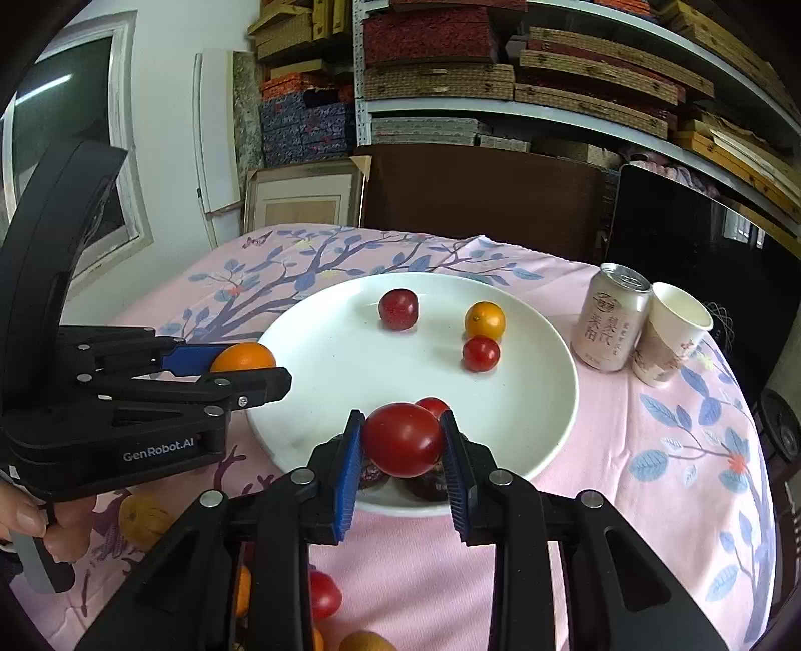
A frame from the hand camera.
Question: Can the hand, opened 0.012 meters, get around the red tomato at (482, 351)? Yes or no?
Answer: no

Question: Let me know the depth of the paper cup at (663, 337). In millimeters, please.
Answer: ~198 millimeters

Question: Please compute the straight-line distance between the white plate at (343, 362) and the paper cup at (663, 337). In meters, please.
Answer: ~0.288 meters

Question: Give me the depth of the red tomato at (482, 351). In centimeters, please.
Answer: ~23.5 centimeters

